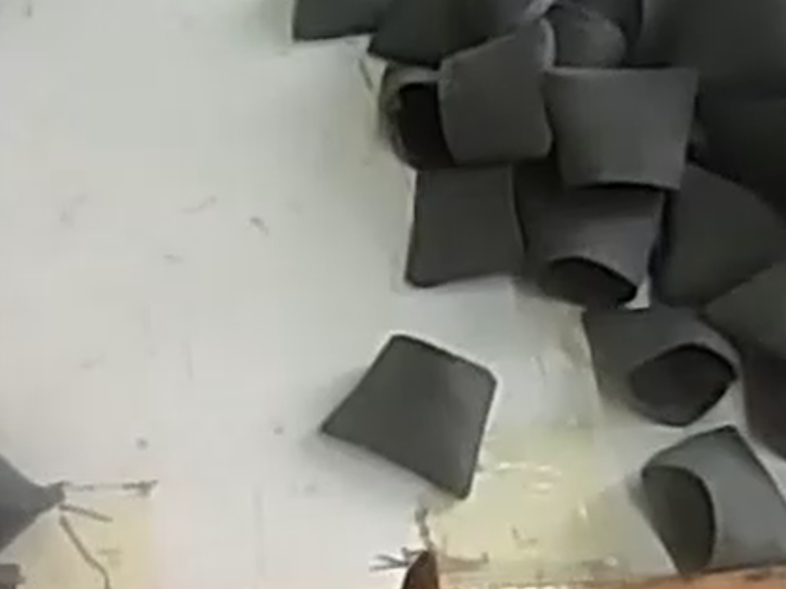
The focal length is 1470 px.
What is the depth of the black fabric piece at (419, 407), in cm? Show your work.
Edges: (328, 415), (471, 486)
True size ~ 4.7 cm
Size in the image = sqrt((471 - 328)**2 + (486 - 415)**2) = 160 px
Distance from the camera = focal length * true size / size in the image = 1470 * 4.7 / 160 = 43.2 cm
